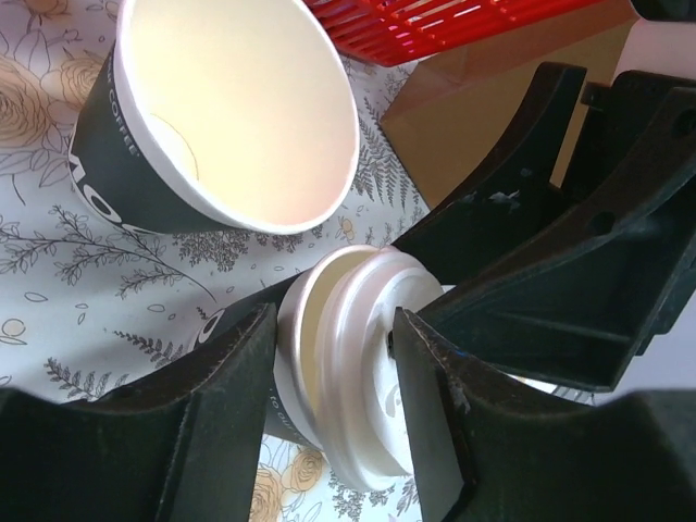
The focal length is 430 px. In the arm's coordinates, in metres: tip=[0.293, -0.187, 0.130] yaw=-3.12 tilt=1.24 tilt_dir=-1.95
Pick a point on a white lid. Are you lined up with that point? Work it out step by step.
White lid: at (361, 423)
Where the gripper would land if it went straight down: (335, 316)
Error right in the picture ≈ 0.003 m
Error up in the picture ≈ -0.035 m
Picture right, in the arm's axes = (cos(yaw), sin(yaw)) = (cos(-3.12), sin(-3.12)) = (-1.000, -0.022)
Picture up, in the arm's axes = (-sin(yaw), cos(yaw)) = (0.022, -1.000)
Move = error right × picture right + error up × picture up = 0.003 × (-1.000, -0.022) + (-0.035) × (0.022, -1.000) = (-0.004, 0.035) m
Target = tip + move = (0.293, -0.187) + (-0.004, 0.035) = (0.289, -0.152) m
Length of the move = √((-0.004)² + 0.035²) = 0.035 m
Lined up (within 0.02 m)? 0.035 ≥ 0.02, so no
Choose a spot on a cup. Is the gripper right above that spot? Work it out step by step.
Cup: at (219, 119)
Where the gripper would land if it went straight down: (335, 316)
Error right in the picture ≈ -0.012 m
Error up in the picture ≈ 0.094 m
Picture right, in the arm's axes = (cos(yaw), sin(yaw)) = (cos(-3.12), sin(-3.12)) = (-1.000, -0.022)
Picture up, in the arm's axes = (-sin(yaw), cos(yaw)) = (0.022, -1.000)
Move = error right × picture right + error up × picture up = -0.012 × (-1.000, -0.022) + 0.094 × (0.022, -1.000) = (0.014, -0.094) m
Target = tip + move = (0.293, -0.187) + (0.014, -0.094) = (0.307, -0.281) m
Length of the move = √(0.014² + (-0.094)²) = 0.095 m
Lined up (within 0.02 m)? 0.095 ≥ 0.02, so no
